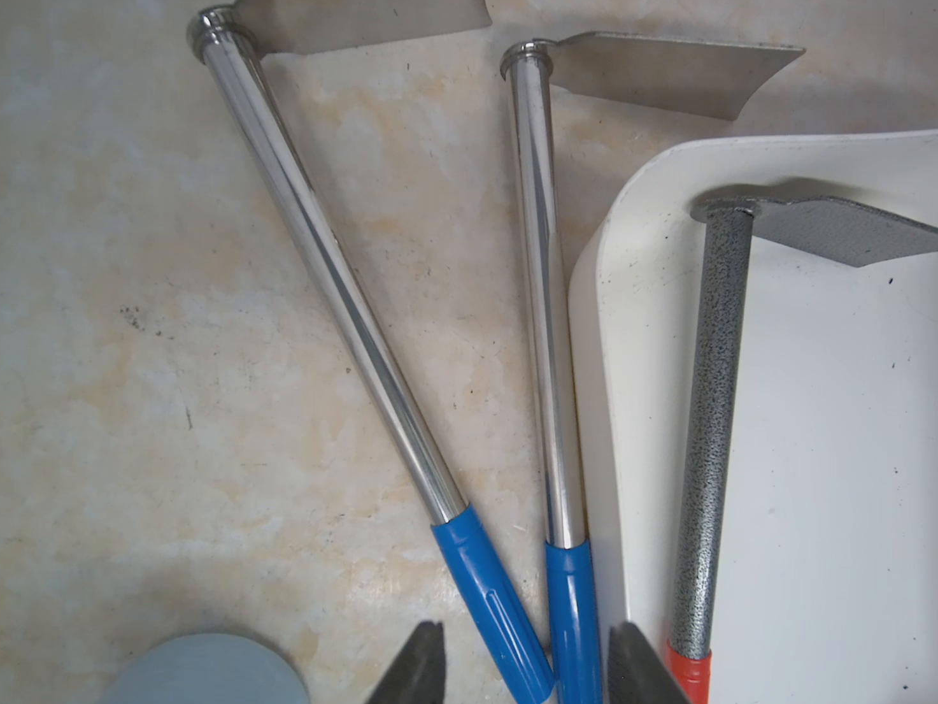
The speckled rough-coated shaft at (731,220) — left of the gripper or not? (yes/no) No
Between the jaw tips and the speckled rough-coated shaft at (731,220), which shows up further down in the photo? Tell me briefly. In the photo, the jaw tips appear further down.
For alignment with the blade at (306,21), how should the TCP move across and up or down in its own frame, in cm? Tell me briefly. Move 9.4 cm left and 13.8 cm up.
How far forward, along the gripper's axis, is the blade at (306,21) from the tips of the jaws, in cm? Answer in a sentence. To be level with the blade at (306,21), the gripper must still advance 18.5 cm.
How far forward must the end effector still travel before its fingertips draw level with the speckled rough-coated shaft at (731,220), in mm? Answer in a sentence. Depth-wise, along the approach, the speckled rough-coated shaft at (731,220) lies in front of the fingers by 152 mm.
